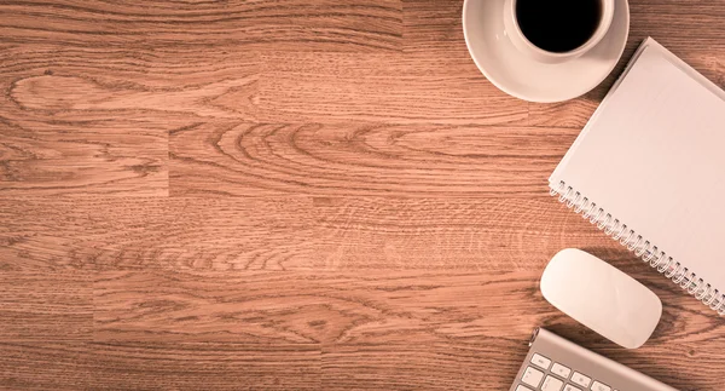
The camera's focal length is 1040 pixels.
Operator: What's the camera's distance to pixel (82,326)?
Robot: 38.4 inches
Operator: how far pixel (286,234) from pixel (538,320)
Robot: 9.6 inches
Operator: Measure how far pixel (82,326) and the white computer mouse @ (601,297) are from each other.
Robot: 18.8 inches
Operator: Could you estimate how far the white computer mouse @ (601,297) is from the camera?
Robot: 36.7 inches
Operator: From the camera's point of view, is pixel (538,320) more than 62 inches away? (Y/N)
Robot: N
